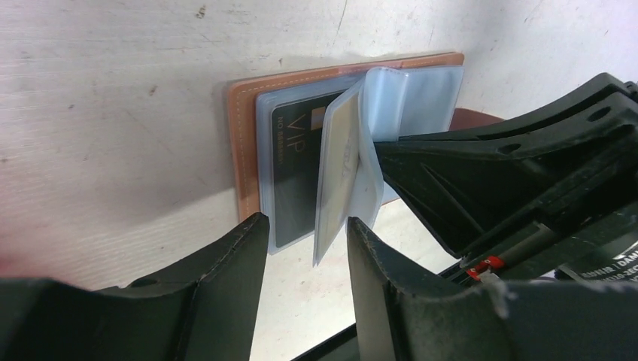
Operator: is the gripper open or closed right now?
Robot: partly open
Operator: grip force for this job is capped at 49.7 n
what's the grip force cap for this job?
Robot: 49.7 n
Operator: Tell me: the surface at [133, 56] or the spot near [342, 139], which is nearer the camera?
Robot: the surface at [133, 56]
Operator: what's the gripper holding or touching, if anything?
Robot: looks like the light flap of the wallet
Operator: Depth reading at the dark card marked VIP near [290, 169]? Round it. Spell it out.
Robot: seventeen centimetres
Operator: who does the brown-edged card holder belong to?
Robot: can't tell who owns it from a photo.
